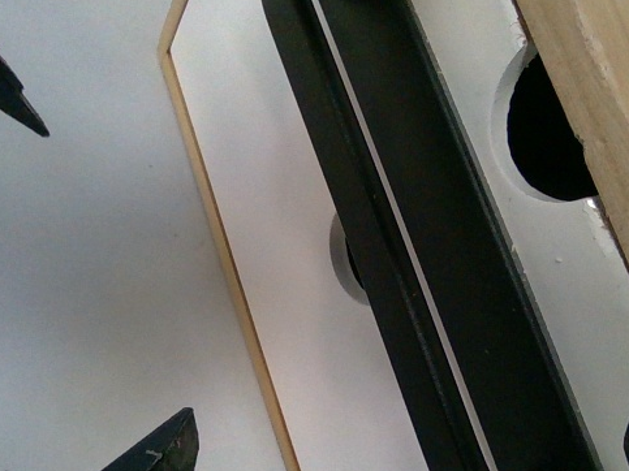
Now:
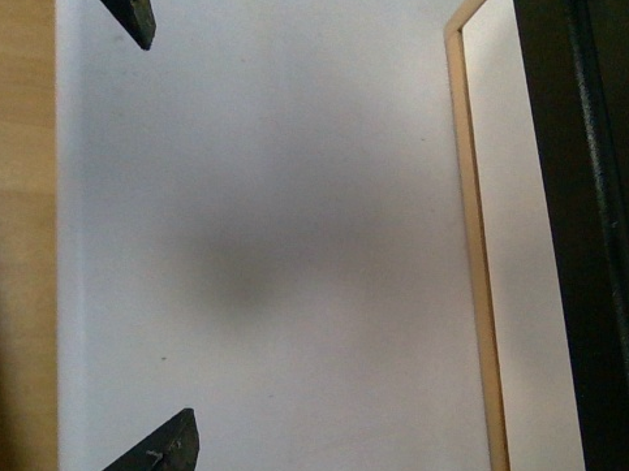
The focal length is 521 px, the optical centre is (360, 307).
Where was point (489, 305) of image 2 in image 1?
[250, 317]
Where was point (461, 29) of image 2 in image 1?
[169, 51]
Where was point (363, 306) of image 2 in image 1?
[112, 349]
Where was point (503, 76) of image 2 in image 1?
[209, 92]
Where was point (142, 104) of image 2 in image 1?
out of view
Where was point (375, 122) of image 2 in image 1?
[92, 157]
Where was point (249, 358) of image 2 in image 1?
out of view
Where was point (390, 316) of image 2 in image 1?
[145, 353]
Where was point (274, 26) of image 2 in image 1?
out of view
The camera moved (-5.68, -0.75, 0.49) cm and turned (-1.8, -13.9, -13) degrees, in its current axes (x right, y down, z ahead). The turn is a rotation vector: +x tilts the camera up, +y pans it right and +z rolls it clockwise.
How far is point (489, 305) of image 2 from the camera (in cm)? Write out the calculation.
Same point in image 1: (250, 317)
Lens distortion: small
Without the rotation = (250, 317) rotated by (1.8, 13.9, 13) degrees = (379, 290)
Disparity in x = 379 - 489 = -110 px
Pixels from centre = 379 - 360 = 19 px
Depth = (focal length * move right - pixels from centre * move ahead) / disparity = (521 * (-5.68) - 19 * 0.49) / (-110) = (-2959.28 - 9.31) / (-110) = -2968.59 / (-110) = 27.0 cm
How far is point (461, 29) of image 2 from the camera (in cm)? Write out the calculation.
Same point in image 1: (169, 51)
Lens distortion: small
Without the rotation = (169, 51) rotated by (1.8, 13.9, 13) degrees = (361, 21)
Disparity in x = 361 - 461 = -100 px
Pixels from centre = 361 - 360 = 1 px
Depth = (focal length * move right - pixels from centre * move ahead) / disparity = (521 * (-5.68) - 1 * 0.49) / (-100) = (-2959.28 - 0.49) / (-100) = -2959.77 / (-100) = 29.6 cm
